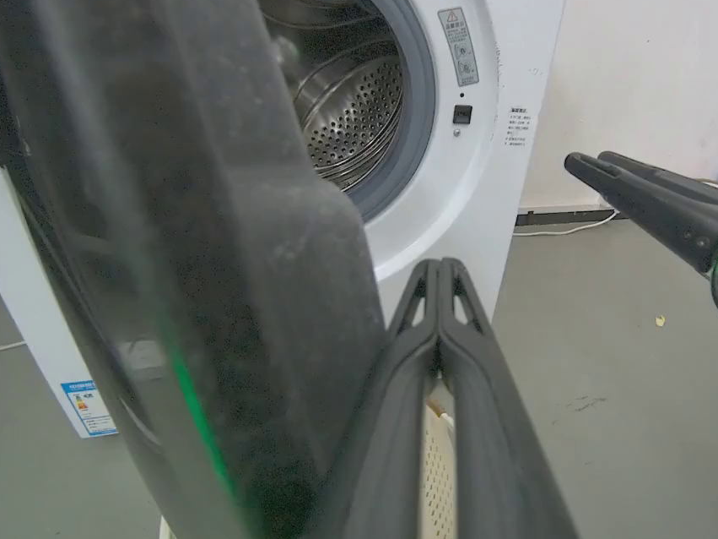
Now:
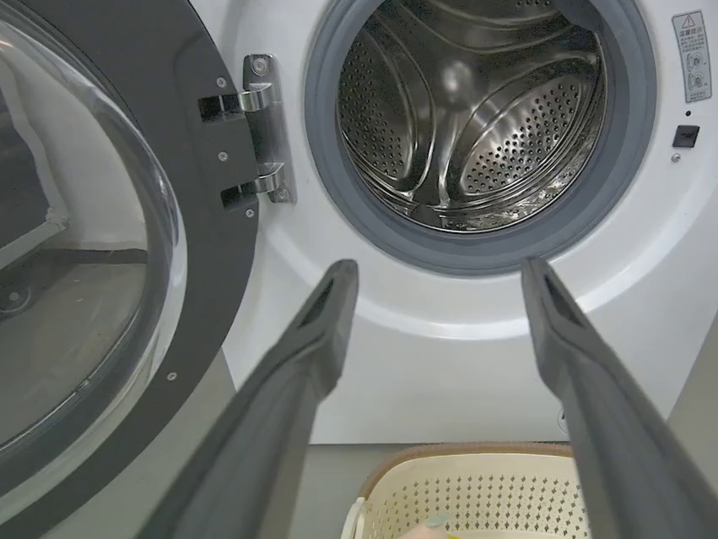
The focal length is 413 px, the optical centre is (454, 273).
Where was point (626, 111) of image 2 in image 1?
[410, 92]
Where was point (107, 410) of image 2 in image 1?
out of view
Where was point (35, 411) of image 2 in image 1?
out of view
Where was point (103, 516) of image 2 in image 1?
out of view
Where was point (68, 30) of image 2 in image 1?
out of view
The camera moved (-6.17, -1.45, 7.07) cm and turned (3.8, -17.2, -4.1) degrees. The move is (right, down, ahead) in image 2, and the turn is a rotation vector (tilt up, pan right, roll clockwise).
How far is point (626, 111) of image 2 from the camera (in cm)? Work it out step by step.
In image 1: (410, 92)
Lens distortion: small
With the camera's turn undone = (410, 92) rotated by (-3.8, 17.2, 4.1) degrees = (547, 123)
Parallax in x = 547 − 626 = -79 px
Pixels from centre = 547 − 454 = 93 px
Depth = (focal length × move right − pixels from centre × move ahead) ÷ parallax = (413 × (-6.17) − 93 × 7.07) ÷ (-79) = (-2548.21 − 657.51) ÷ (-79) = -3205.72 ÷ (-79) = 40.6 cm
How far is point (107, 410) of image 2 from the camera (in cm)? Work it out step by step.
In image 1: out of view, so can't triangulate
Depth ≈ 26.1 cm
